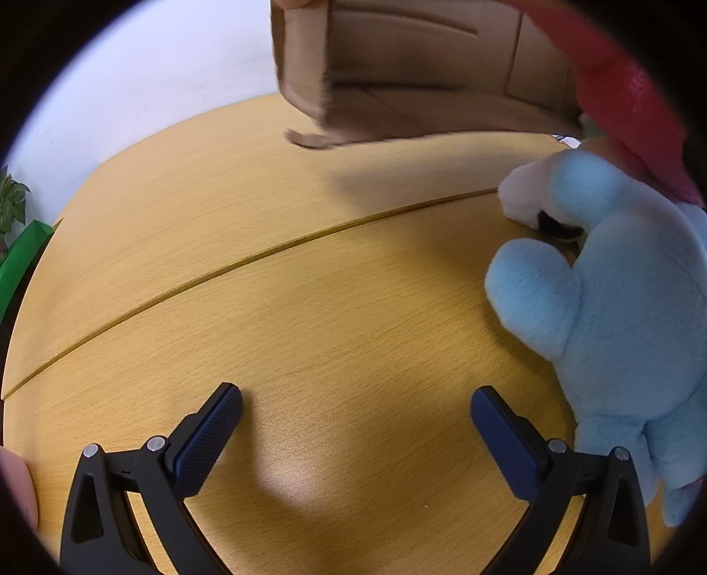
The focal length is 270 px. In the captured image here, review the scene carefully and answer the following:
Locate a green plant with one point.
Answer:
(13, 208)

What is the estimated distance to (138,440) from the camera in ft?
0.360

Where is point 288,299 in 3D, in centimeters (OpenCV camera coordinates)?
(-4.3, -0.3, 17.3)

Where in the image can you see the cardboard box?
(419, 70)

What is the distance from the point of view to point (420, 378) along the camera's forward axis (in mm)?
147

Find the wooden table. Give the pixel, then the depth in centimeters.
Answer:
(309, 309), 17.1 centimeters

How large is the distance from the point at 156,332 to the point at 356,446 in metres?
0.151

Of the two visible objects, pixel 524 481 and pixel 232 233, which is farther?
pixel 232 233

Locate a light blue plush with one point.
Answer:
(618, 309)

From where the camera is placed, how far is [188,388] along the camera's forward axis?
5.33 inches

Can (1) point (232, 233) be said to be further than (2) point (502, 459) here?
Yes

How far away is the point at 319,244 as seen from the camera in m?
0.195

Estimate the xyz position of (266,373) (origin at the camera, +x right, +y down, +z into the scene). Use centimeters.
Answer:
(-5.0, 3.9, 14.7)

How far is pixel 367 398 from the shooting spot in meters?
0.142

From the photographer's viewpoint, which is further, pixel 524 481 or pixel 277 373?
pixel 277 373

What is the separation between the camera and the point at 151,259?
184mm

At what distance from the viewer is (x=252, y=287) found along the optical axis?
0.175 meters

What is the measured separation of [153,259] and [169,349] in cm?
9.1

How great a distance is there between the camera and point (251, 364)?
0.149m

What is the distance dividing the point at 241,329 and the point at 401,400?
10.5 centimetres

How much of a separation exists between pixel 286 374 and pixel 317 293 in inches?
2.24
